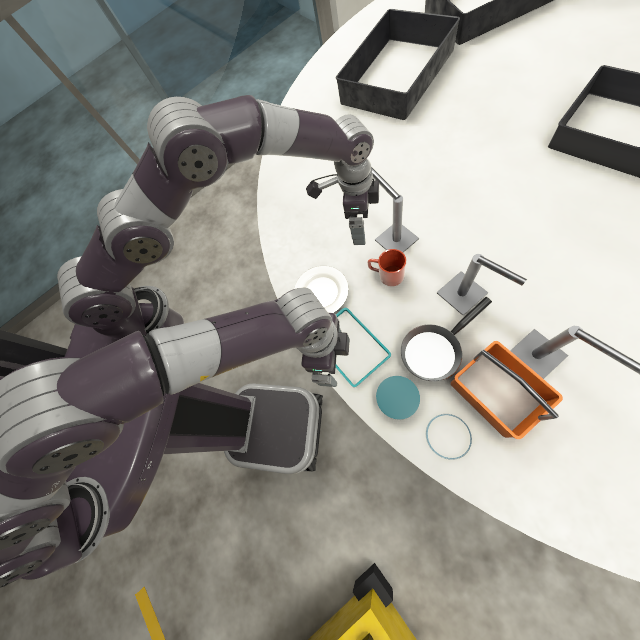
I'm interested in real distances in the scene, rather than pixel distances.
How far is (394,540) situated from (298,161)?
1.735m

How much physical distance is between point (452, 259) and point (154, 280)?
2.126m

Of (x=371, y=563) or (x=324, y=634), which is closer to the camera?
(x=324, y=634)

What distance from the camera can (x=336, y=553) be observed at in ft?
5.004

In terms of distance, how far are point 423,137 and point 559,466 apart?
1.115 meters

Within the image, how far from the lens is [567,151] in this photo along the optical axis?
102.0 centimetres

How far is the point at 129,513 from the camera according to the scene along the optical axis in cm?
57.7

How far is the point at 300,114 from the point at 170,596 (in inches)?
85.28

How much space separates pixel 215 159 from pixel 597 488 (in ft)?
3.326

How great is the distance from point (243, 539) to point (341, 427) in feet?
2.453

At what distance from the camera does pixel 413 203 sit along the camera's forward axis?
108.0cm

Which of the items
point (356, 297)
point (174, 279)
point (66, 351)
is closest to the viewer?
point (66, 351)

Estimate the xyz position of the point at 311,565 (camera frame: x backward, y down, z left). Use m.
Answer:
(-1.529, 1.179, 0.041)

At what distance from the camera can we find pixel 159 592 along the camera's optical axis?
1621mm

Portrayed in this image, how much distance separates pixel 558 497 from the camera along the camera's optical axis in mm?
727

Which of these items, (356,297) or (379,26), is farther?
(379,26)

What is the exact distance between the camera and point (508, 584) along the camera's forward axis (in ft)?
4.465

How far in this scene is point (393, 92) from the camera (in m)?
1.141

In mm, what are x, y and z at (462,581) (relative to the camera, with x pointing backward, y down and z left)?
(-1395, 1146, -625)

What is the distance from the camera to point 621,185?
0.954 meters

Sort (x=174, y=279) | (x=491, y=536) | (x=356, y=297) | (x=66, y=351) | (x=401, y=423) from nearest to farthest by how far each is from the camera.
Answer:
1. (x=66, y=351)
2. (x=401, y=423)
3. (x=356, y=297)
4. (x=491, y=536)
5. (x=174, y=279)

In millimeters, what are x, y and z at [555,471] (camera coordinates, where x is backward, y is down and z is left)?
(-745, 355, -551)

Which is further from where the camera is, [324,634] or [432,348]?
[324,634]
